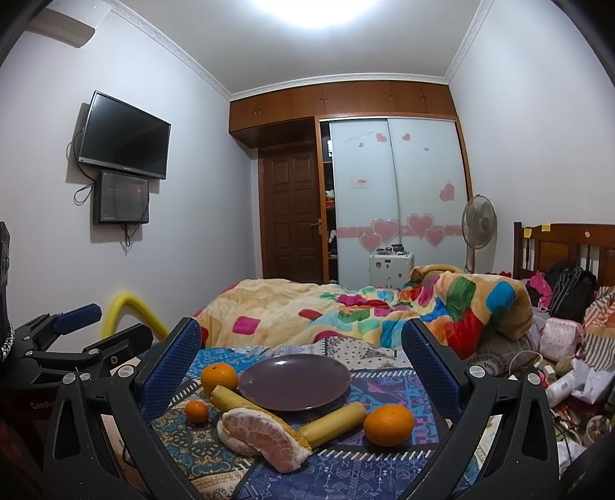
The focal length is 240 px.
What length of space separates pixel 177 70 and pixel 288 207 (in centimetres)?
208.3

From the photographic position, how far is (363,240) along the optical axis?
2226 millimetres

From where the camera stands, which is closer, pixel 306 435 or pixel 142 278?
pixel 306 435

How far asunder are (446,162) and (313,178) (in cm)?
159.3

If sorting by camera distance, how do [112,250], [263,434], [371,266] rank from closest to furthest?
[263,434] < [112,250] < [371,266]

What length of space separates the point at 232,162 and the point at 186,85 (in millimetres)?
1114

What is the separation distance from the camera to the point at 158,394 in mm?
65

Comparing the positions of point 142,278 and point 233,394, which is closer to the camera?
point 233,394

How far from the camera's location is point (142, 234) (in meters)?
1.308

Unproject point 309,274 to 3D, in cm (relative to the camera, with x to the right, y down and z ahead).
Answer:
(11.7, 24.0, 293.1)

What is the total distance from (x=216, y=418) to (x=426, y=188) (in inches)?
93.23

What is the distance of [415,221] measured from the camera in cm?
206.9

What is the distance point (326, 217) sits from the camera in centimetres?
229.7

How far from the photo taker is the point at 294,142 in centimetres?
286.2

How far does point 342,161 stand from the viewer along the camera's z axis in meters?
2.221

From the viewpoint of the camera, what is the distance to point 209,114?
2000 mm

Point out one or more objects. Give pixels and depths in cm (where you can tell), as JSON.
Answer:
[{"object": "peeled pomelo segment", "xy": [261, 433], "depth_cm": 21.4}, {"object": "patterned blue cloth", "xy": [346, 467]}, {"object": "large orange", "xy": [388, 424], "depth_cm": 21.1}, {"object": "dark purple plate", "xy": [294, 381], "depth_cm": 39.1}]

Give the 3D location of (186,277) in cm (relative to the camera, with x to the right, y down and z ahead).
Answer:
(-92.2, 18.2, 176.2)
